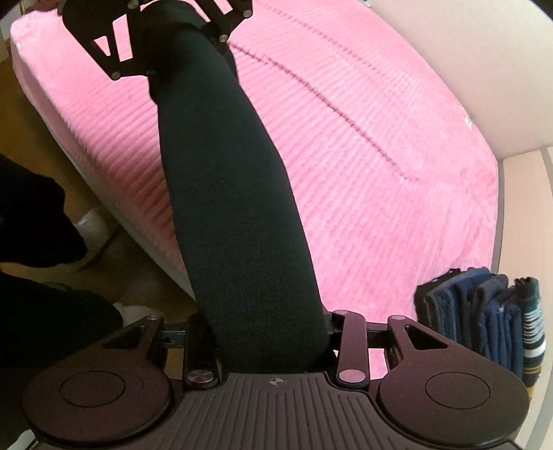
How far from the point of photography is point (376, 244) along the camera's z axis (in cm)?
55.5

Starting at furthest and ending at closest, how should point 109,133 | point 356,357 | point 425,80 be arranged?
point 425,80 > point 109,133 > point 356,357

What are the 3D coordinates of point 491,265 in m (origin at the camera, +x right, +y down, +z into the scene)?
(0.867, 0.104, 0.802)

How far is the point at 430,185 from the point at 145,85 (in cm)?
80.5

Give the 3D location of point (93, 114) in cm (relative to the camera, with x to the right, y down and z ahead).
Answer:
(-35.3, -23.8, 35.8)

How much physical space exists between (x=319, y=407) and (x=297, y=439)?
11 millimetres

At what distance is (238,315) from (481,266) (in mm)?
1016

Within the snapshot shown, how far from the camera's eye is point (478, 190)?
87.2cm

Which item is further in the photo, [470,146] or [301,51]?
[470,146]

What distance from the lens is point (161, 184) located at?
402 millimetres

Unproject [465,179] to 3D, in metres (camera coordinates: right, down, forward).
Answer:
(0.741, -0.241, 0.828)

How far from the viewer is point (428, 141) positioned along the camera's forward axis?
75.7cm

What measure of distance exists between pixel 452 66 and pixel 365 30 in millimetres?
687

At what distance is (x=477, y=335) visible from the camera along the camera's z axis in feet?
1.435

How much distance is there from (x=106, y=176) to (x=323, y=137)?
0.457 meters

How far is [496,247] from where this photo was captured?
84.8 cm

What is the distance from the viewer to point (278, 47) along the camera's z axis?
22.68 inches

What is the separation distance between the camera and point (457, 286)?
1.638 feet

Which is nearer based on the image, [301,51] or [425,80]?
[301,51]

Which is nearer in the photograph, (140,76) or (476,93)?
(140,76)

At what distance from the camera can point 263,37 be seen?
567 millimetres

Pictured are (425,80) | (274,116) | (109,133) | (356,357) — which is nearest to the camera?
(356,357)

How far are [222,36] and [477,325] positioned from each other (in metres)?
0.685
